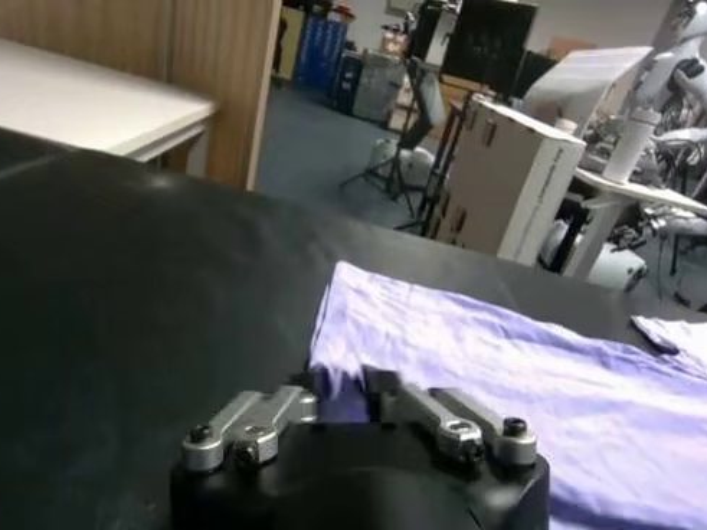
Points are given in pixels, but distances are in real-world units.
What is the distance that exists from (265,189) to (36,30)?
1810 millimetres

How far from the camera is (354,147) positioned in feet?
15.159

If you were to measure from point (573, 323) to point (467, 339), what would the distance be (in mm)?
158

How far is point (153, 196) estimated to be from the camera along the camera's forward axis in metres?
0.489

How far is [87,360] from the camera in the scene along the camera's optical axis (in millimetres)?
266

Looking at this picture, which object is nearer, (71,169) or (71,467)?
(71,467)

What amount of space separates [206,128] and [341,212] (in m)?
1.924

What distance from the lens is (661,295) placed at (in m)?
3.085

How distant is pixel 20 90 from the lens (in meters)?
0.750

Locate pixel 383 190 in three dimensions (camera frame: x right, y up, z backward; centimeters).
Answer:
(22.3, 56.1, -361.3)

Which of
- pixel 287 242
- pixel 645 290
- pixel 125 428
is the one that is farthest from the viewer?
pixel 645 290

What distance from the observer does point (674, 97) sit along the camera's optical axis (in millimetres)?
2559

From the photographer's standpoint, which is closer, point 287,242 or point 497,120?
point 287,242

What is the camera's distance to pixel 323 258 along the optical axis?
46.4cm

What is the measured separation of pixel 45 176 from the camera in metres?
0.463

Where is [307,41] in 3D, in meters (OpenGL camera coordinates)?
(-0.682, 3.269, -6.868)

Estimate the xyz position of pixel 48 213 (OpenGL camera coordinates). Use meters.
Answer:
(-0.270, 0.045, -0.399)

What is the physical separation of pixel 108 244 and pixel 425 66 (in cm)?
289.6

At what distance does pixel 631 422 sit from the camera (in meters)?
0.347

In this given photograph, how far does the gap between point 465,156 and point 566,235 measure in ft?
2.923

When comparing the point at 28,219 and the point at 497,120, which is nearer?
the point at 28,219

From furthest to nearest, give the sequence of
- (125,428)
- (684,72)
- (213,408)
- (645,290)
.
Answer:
(645,290) > (684,72) > (213,408) > (125,428)

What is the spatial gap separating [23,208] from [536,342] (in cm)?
46.5
